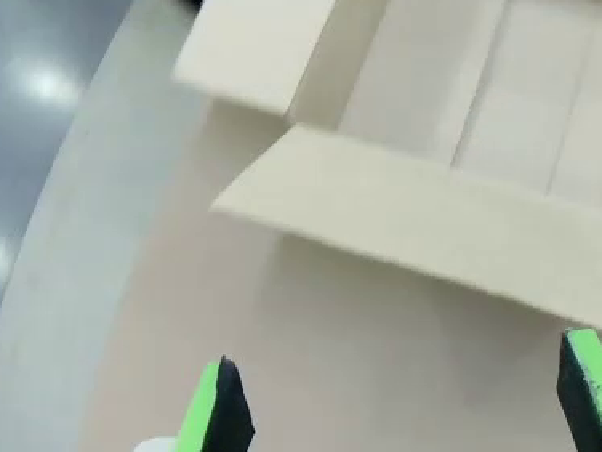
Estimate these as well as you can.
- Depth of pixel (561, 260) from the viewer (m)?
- 0.343 meters
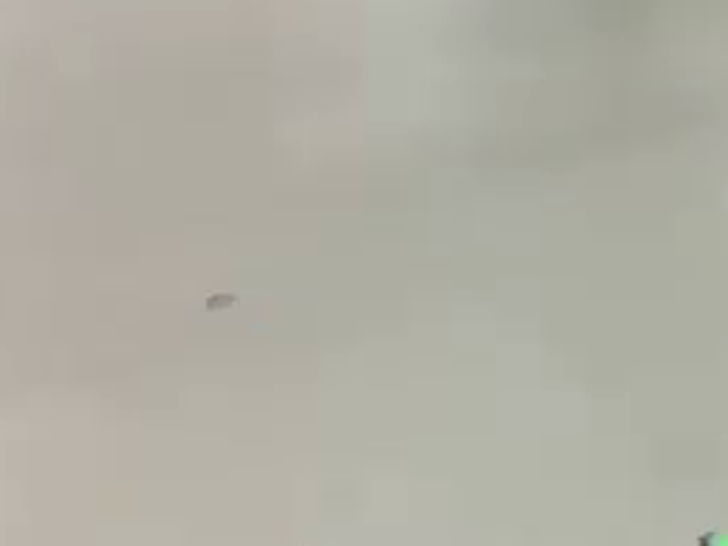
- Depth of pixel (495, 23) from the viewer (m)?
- 0.666 meters
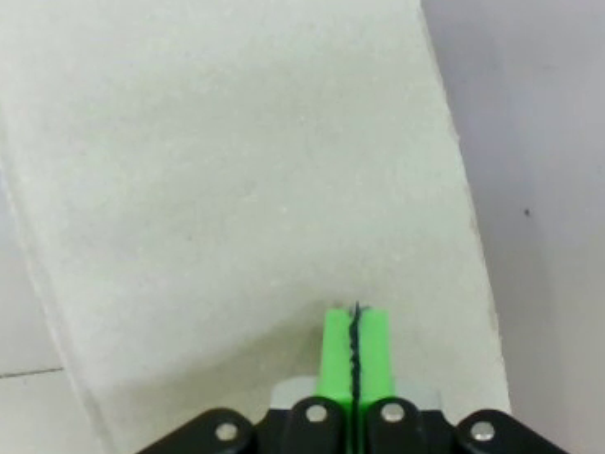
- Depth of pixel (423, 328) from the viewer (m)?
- 0.143 meters
